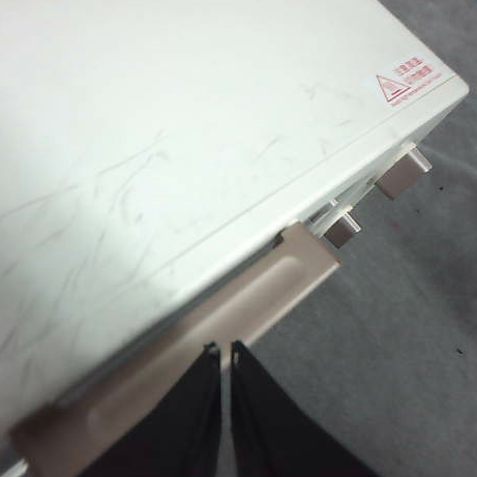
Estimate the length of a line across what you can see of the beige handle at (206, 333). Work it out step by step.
Real size ~ 13.6 cm
Endpoints: (28, 464), (326, 246)
Apparent size = sqrt((326 - 28)**2 + (464 - 246)**2) = 369 px
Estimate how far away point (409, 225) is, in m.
0.493
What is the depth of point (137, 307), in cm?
15.5
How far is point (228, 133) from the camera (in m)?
0.200
